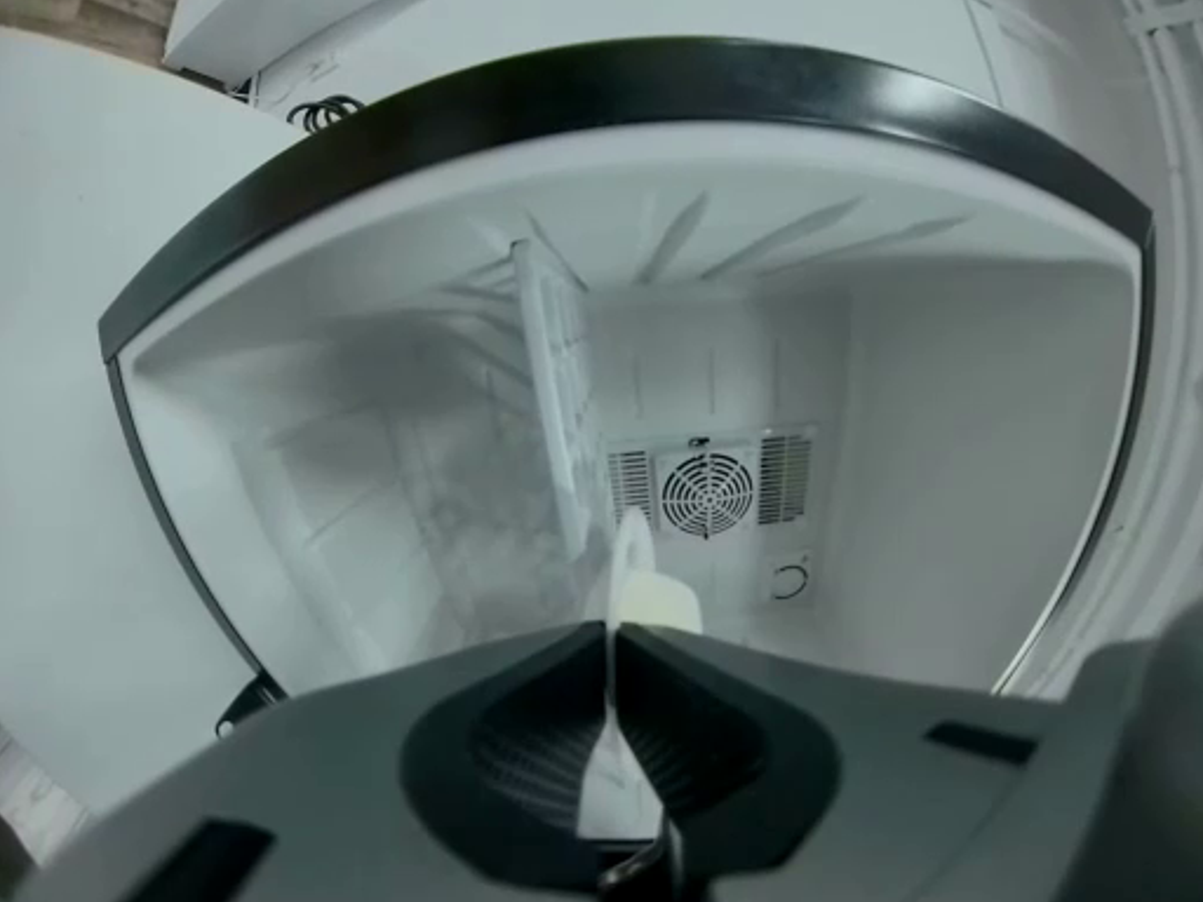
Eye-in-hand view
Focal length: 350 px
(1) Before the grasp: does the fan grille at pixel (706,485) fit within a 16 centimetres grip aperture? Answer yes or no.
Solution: yes
